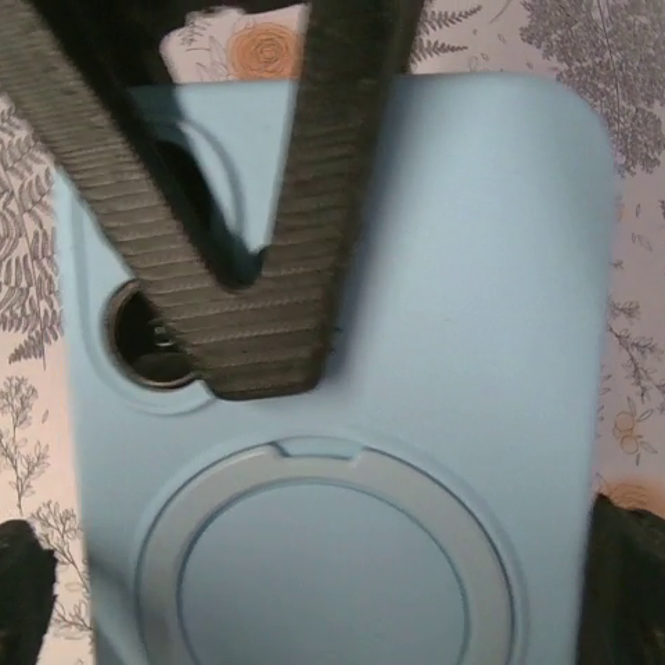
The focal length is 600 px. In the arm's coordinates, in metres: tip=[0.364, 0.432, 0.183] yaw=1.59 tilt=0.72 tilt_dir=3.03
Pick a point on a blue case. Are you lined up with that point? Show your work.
Blue case: pixel (341, 525)
Going straight down, the gripper lands at: (329, 549)
Offset right in the image: about 0.000 m
Offset up in the image: about 0.004 m
Image right, in the arm's axes = (cos(yaw), sin(yaw)) = (cos(1.59), sin(1.59)) = (-0.019, 1.000)
Image up, in the arm's axes = (-sin(yaw), cos(yaw)) = (-1.000, -0.019)
Move = offset right * image right + offset up * image up = 0.000 * (-0.019, 1.000) + 0.004 * (-1.000, -0.019) = (-0.004, 0.000) m
Target = tip + move = (0.364, 0.432) + (-0.004, 0.000) = (0.360, 0.432) m
Length of the move = sqrt((-0.004)^2 + 0.000^2) = 0.004 m
Lined up (within 0.02 m)? 0.004 < 0.02, so yes
